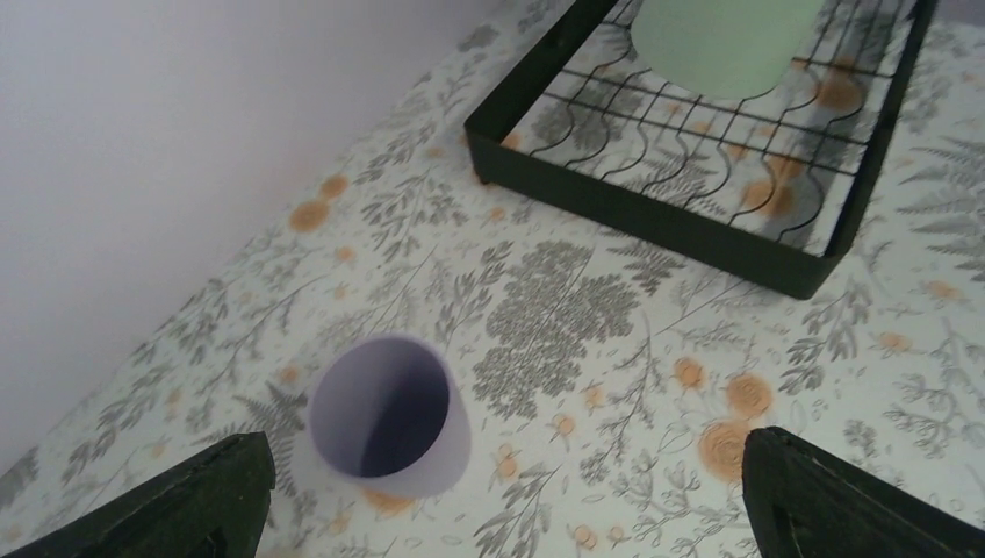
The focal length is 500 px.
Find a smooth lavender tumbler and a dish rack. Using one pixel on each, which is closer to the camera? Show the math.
Smooth lavender tumbler: at (388, 421), depth ≈ 32.6 cm
Dish rack: at (733, 180), depth ≈ 42.7 cm
Comparison: 32.6 < 42.7
Closer: smooth lavender tumbler
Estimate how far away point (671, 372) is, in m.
0.35
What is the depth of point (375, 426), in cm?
31.8
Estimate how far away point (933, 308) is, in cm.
34.2
